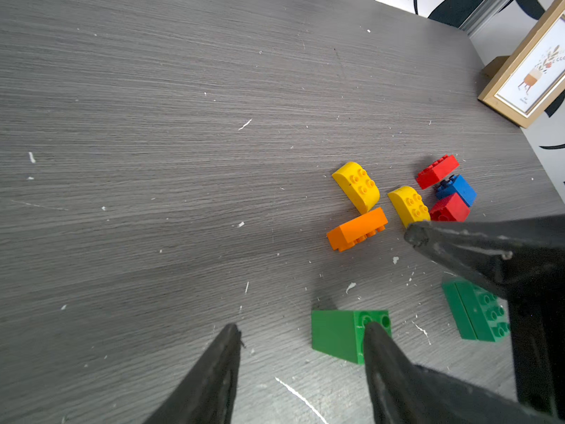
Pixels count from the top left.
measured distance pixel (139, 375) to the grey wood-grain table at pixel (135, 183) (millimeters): 145
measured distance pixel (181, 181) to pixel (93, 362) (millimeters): 143
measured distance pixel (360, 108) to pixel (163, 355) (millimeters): 372
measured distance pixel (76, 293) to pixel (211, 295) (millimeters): 95
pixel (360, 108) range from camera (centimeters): 36
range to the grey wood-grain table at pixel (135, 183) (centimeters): 23
